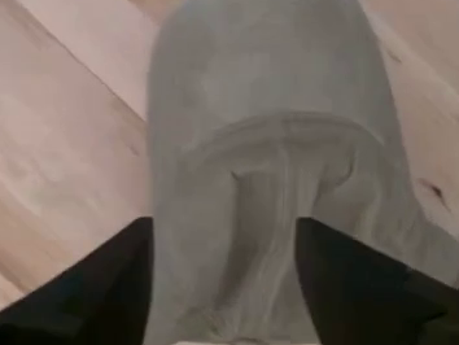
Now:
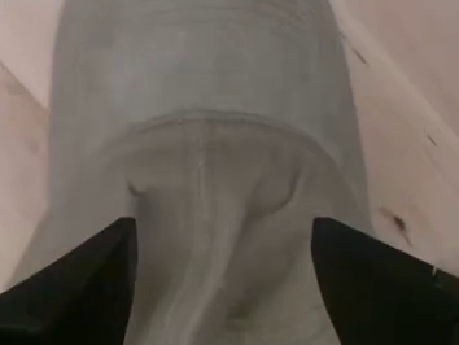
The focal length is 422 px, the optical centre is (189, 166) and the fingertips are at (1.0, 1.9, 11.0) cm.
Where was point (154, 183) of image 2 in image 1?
[249, 169]
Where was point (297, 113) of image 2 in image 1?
[352, 109]
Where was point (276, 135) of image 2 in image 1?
[336, 127]
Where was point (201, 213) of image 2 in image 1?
[284, 191]
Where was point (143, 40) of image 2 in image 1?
[230, 64]
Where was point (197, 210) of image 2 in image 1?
[281, 189]
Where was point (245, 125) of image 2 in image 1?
[313, 121]
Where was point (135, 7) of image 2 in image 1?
[222, 39]
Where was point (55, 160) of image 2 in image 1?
[156, 160]
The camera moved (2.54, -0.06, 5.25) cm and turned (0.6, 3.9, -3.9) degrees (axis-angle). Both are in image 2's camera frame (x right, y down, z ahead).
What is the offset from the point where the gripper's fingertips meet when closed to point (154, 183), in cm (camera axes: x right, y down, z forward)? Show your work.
Match in image 1: (249, 169)
Lens distortion: small
Without the rotation = (249, 169) rotated by (-0.6, -3.9, 3.9) degrees = (219, 176)
Shift in x = 219 - 154 = 65 px
Pixels from centre = 219 - 189 = 30 px
Depth = (focal length * move right - pixels from centre * move ahead) / shift = (422 * 2.54 - 30 * 5.25) / 65 = (1071.88 - 157.5) / 65 = 914.38 / 65 = 14.1 cm
Right of the camera = (x - centre x) * depth / focal length = (154 - 189) * 14.1 / 422 = -1.2 cm
Down from the camera = (y - centre y) * depth / focal length = (183 - 166) * 14.1 / 422 = 0.6 cm
From the fingertips = (right, down, depth) - fingertips = (-1.2, 0.6, 14.1) - (1.0, 1.9, 11.0) = (-2.2, -1.3, 3.1) cm
Would the fingertips close on that exact spot? no
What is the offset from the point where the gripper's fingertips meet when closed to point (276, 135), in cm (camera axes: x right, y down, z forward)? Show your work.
Match in image 1: (336, 127)
Lens distortion: small
Without the rotation = (336, 127) rotated by (-0.6, -3.9, 3.9) degrees = (306, 141)
Shift in x = 306 - 276 = 30 px
Pixels from centre = 306 - 189 = 117 px
Depth = (focal length * move right - pixels from centre * move ahead) / shift = (422 * 2.54 - 117 * 5.25) / 30 = (1071.88 - 614.25) / 30 = 457.63 / 30 = 15.3 cm
Right of the camera = (x - centre x) * depth / focal length = (276 - 189) * 15.3 / 422 = 3.2 cm
Down from the camera = (y - centre y) * depth / focal length = (135 - 166) * 15.3 / 422 = -1.1 cm
From the fingertips = (right, down, depth) - fingertips = (3.2, -1.1, 15.3) - (1.0, 1.9, 11.0) = (2.2, -3.0, 4.3) cm
Would the fingertips close on that exact spot? no
